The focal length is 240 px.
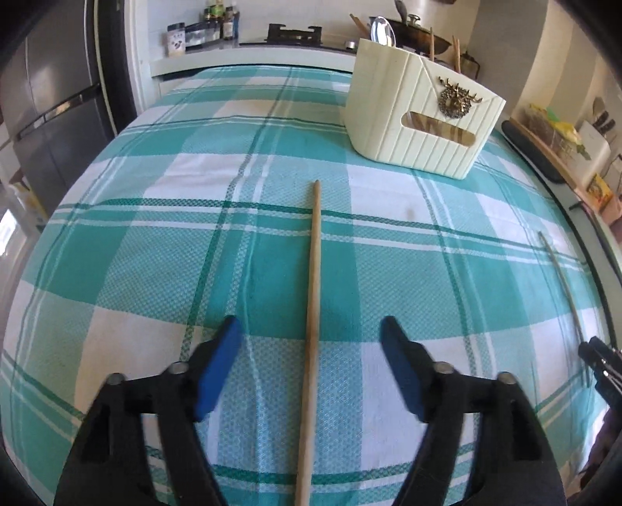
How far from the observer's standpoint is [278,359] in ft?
0.39

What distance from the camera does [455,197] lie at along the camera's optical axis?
22.5 centimetres

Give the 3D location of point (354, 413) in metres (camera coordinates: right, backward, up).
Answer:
(0.024, -0.104, -0.081)

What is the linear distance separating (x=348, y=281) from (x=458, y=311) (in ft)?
0.28

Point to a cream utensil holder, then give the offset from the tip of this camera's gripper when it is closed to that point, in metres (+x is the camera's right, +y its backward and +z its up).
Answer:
[420,113], offset (0.107, -0.051, 0.173)

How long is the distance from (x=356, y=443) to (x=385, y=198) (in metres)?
0.19

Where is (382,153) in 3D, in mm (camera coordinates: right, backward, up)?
(77, -226, 109)

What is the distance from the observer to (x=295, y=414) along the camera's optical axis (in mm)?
102

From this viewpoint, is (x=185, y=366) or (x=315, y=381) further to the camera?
(x=315, y=381)

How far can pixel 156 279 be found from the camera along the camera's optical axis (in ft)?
0.43

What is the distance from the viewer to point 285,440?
3.67 inches

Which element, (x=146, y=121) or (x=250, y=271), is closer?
(x=250, y=271)

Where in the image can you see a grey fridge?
(51, 116)

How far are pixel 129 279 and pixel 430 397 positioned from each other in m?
0.18

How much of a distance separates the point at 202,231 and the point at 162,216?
0.136ft

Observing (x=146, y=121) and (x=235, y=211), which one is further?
(x=146, y=121)

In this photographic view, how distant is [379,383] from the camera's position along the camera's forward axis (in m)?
0.12

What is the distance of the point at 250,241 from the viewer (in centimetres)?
15.8

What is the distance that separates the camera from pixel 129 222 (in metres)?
0.15
